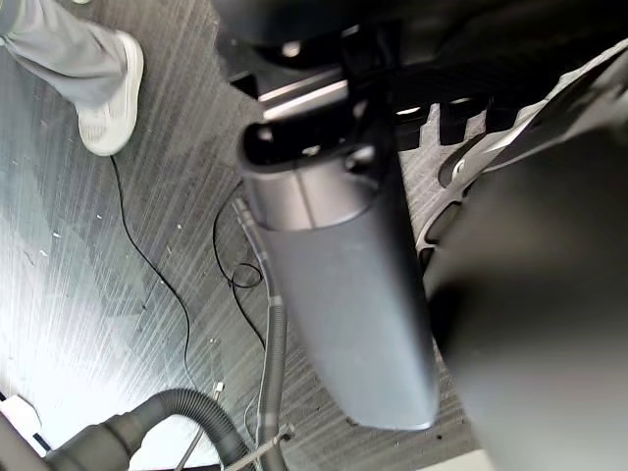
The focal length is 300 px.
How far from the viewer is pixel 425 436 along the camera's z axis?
2.426ft

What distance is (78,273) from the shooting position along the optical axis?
3.218 ft

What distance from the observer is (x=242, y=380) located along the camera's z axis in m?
0.963

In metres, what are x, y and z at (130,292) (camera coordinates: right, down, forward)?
(-0.613, 0.174, 0.957)

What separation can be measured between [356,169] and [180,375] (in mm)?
1209

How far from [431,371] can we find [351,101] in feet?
0.180

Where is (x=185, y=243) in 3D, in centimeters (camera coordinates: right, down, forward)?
(-37.5, 1.4, 82.4)

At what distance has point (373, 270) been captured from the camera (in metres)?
0.049

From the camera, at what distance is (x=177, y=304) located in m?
0.924

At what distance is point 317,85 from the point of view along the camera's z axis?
1.85 inches

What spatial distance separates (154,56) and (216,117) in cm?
18.1

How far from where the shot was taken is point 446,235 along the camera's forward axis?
79 millimetres

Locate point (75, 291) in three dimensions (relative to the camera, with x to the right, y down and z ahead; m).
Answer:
(-0.848, 0.183, 1.019)

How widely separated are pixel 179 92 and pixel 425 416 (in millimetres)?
785

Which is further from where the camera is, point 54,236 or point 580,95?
point 54,236

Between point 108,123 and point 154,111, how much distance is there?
108mm

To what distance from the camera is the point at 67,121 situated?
77.9 centimetres

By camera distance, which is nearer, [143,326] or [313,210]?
[313,210]

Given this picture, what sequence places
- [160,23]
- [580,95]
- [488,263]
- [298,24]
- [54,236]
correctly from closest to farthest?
[298,24] < [488,263] < [580,95] < [160,23] < [54,236]

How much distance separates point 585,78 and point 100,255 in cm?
114.8

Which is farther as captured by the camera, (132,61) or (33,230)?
(33,230)

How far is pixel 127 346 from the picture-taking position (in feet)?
3.450

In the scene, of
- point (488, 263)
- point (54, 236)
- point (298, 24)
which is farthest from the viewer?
point (54, 236)
